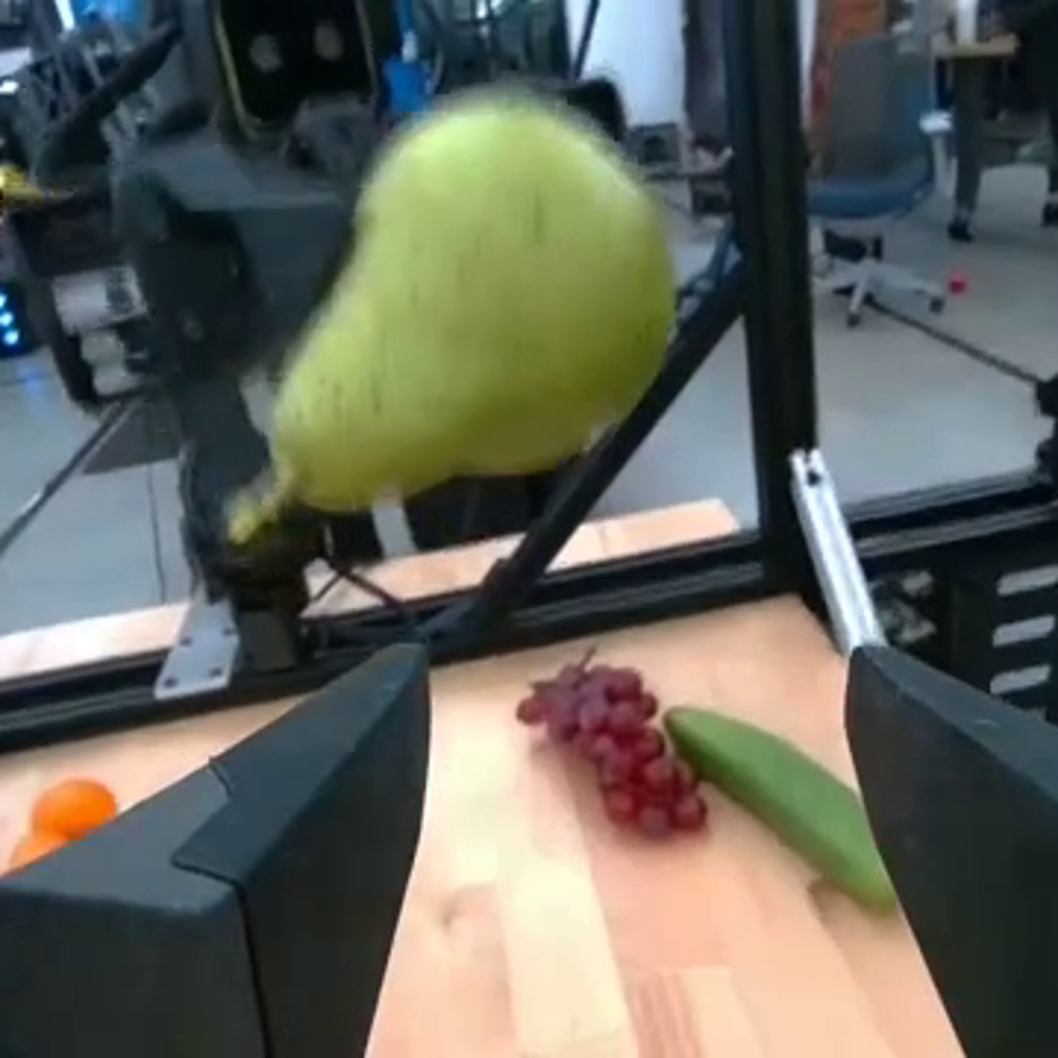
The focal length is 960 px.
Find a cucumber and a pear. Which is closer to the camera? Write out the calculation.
Cucumber: pixel (783, 800), depth ≈ 45.7 cm
Pear: pixel (483, 310), depth ≈ 18.2 cm
Compare the depths: 18.2 < 45.7
Answer: pear
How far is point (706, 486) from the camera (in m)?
2.979
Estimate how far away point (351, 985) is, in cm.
8.0
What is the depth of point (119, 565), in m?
3.092
